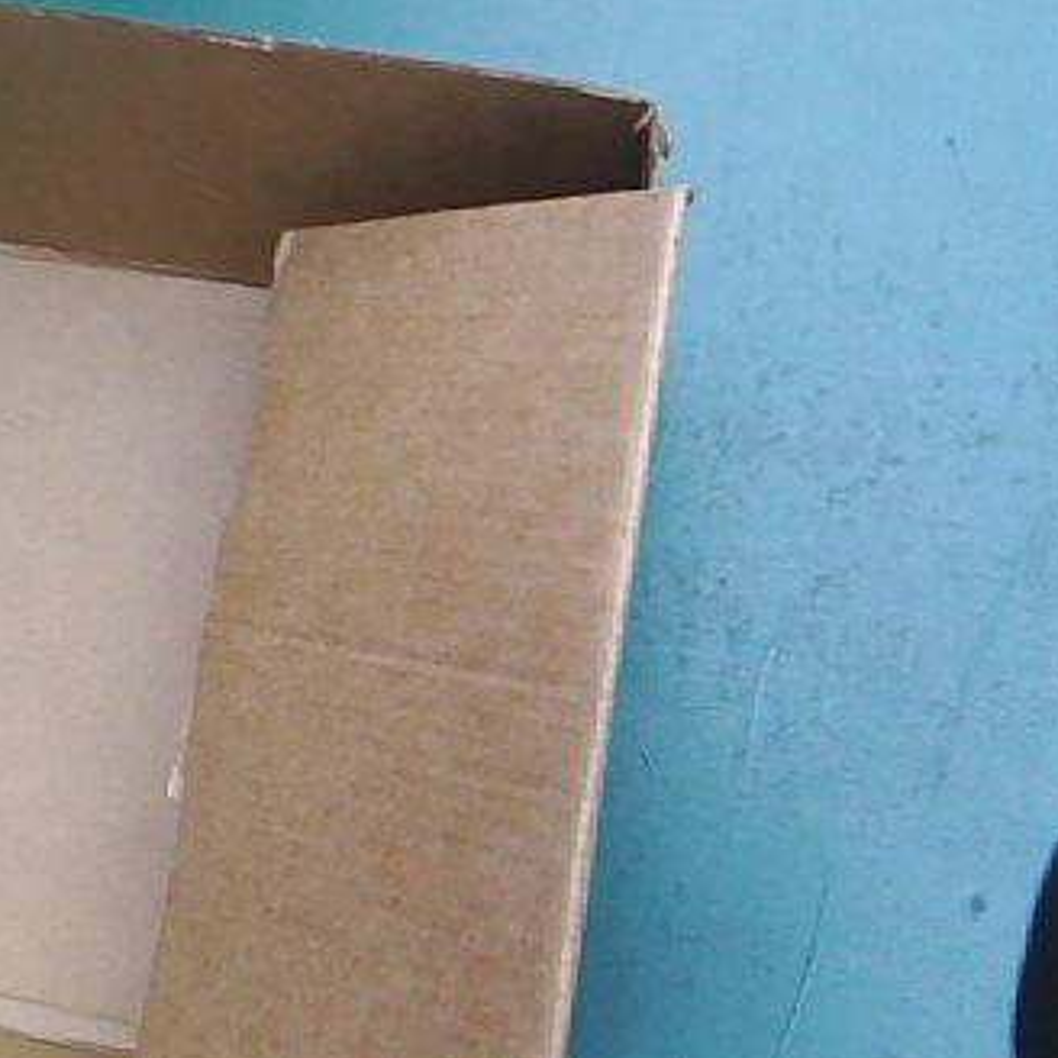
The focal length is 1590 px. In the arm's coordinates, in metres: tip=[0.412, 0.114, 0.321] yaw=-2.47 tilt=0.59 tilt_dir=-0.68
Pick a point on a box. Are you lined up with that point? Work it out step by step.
Box: at (169, 398)
Spot straight below the gripper: (573, 899)
Offset right in the picture ≈ -0.102 m
Offset up in the picture ≈ 0.112 m
Picture right, in the arm's axes = (cos(yaw), sin(yaw)) = (cos(-2.47), sin(-2.47)) = (-0.783, -0.622)
Picture up, in the arm's axes = (-sin(yaw), cos(yaw)) = (0.622, -0.783)
Move = offset right × picture right + offset up × picture up = -0.102 × (-0.783, -0.622) + 0.112 × (0.622, -0.783) = (0.150, -0.024) m
Target = tip + move = (0.412, 0.114) + (0.150, -0.024) = (0.562, 0.090) m
Length of the move = √(0.150² + (-0.024)²) = 0.152 m
Lined up (within 0.02 m)? 0.152 ≥ 0.02, so no
